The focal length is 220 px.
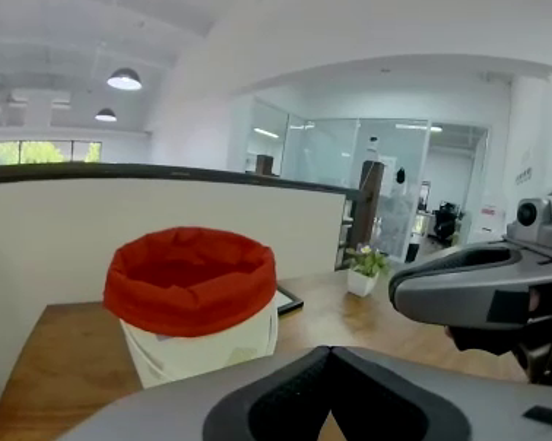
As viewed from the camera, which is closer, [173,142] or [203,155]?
[203,155]

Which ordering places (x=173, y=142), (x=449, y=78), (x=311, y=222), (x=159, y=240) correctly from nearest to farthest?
(x=159, y=240)
(x=311, y=222)
(x=449, y=78)
(x=173, y=142)

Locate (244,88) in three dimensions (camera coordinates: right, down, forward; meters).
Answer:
(-0.491, -1.824, 2.896)

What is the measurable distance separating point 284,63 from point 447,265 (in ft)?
9.44

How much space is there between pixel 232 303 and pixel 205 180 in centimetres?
51.8

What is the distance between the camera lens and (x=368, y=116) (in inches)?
135.53

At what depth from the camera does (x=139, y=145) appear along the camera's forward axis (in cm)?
515.2

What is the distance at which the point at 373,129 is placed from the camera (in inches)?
138.19

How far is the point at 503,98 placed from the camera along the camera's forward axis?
1.88 m

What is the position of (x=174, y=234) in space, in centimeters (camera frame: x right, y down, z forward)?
(-14.2, 1.8, 30.7)

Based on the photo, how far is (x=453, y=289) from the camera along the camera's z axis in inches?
3.11

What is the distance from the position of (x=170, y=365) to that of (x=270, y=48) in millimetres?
3223

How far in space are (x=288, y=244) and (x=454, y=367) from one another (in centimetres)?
73.9

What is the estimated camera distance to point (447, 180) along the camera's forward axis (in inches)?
125.93

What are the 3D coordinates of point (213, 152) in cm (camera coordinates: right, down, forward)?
(-104.3, -111.9, 365.6)

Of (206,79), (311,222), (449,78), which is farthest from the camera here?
(206,79)

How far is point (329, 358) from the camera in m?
0.09

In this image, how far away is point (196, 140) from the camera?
385.6 centimetres

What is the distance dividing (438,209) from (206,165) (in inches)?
164.84

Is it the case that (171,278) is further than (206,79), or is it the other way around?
(206,79)

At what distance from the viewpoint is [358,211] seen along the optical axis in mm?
1719

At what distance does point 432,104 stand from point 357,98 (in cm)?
134.7
